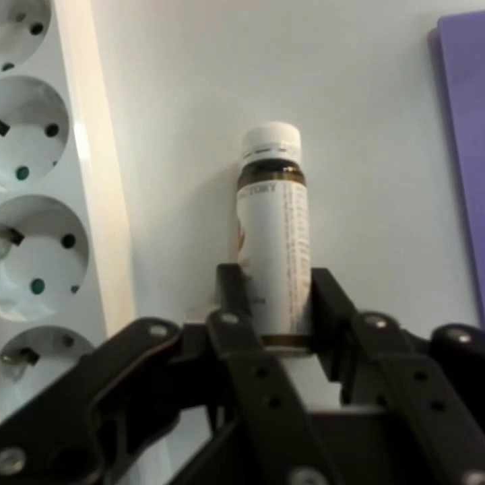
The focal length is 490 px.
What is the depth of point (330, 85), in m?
0.186
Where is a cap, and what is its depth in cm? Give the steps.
Position in the image: (272, 140)
Edges: (242, 144), (300, 142)
Size in pixels = √((300 − 242)² + (144 − 142)²) = 58 px
Actual size ≈ 2.0 cm
Distance = focal length × actual size ÷ size in pixels = 490 × 2.0 ÷ 58 = 16.9 cm
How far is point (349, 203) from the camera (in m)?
0.178
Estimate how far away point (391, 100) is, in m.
0.181
